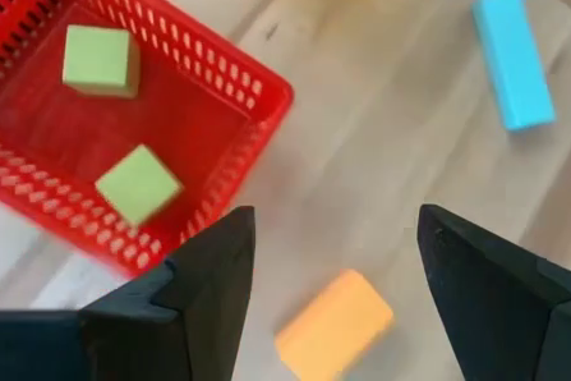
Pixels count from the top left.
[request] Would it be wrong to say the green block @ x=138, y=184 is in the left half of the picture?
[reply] no
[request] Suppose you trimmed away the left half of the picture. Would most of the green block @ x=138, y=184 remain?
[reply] no
